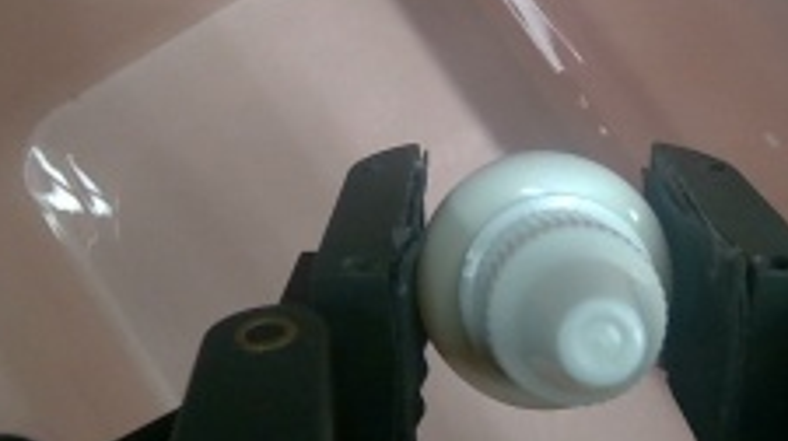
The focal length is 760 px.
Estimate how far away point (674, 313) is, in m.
0.09
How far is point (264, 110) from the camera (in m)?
0.23
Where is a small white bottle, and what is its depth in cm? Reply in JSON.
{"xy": [541, 274], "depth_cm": 7.5}
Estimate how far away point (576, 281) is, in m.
0.07
